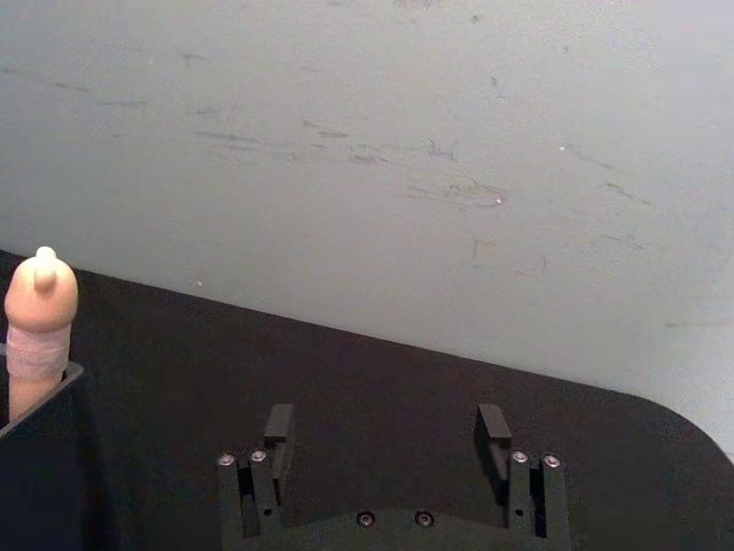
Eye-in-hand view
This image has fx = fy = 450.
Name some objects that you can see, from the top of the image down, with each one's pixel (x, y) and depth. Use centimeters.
1. beige rubber-tipped object: [41, 297]; 11.8 cm
2. black plastic bin: [41, 487]; 13.8 cm

